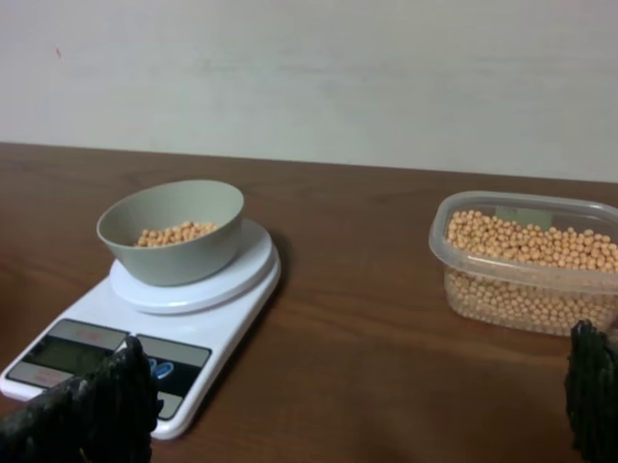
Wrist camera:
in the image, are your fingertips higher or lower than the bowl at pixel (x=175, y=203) lower
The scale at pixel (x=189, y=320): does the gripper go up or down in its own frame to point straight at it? down
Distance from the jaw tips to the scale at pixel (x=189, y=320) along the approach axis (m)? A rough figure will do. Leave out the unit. 0.20
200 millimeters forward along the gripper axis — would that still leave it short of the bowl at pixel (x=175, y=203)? yes
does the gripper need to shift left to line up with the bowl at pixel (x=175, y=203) yes
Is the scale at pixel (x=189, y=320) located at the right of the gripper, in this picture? no
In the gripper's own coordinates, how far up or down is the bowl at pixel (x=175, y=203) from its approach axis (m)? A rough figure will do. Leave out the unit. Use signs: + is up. -0.07
